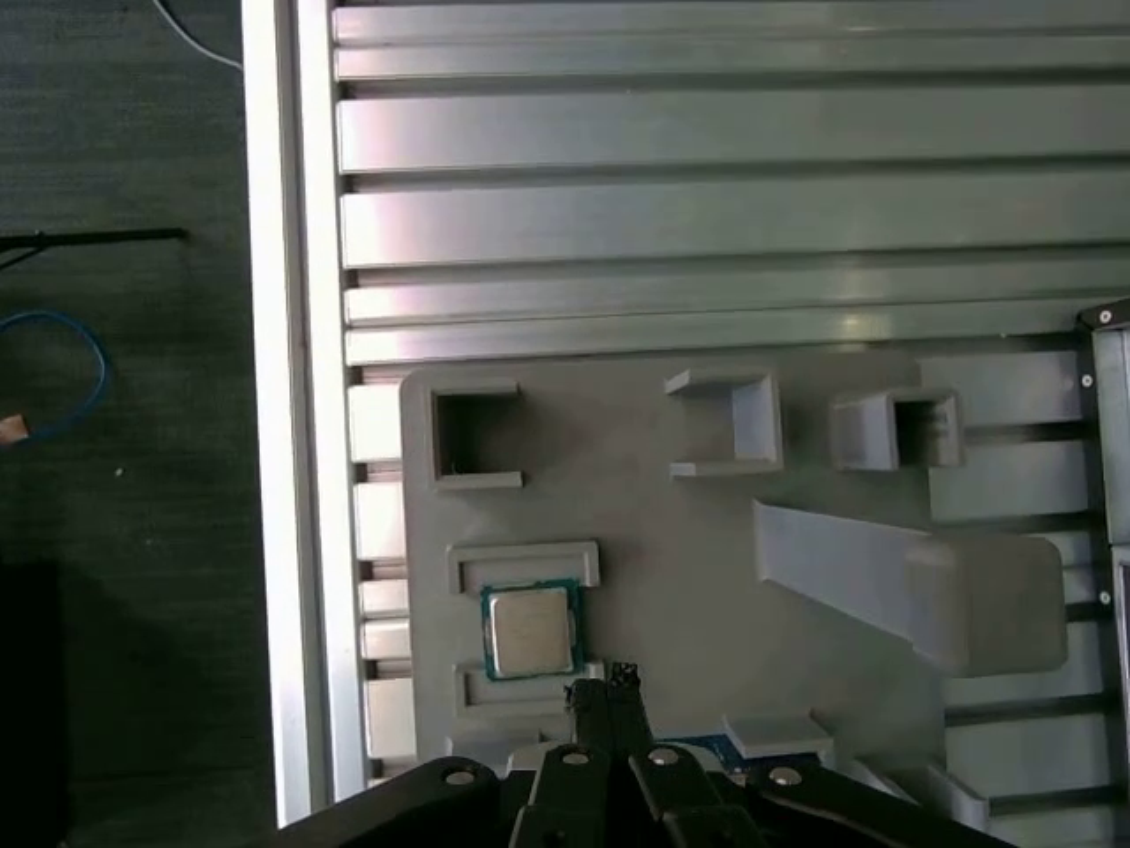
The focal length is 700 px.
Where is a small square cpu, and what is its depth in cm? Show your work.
Pixel: (532, 622)
Opposite edges: (484, 634), (578, 626)
Size in pixels = √((578 − 484)² + (634 − 626)²) = 94 px
Physical size ≈ 3.6 cm
Depth = focal length × physical size / size in pixels = 700 × 3.6 / 94 = 26.8 cm
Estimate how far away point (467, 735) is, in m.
0.28
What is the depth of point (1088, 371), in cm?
30.1
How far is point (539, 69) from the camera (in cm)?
29.6
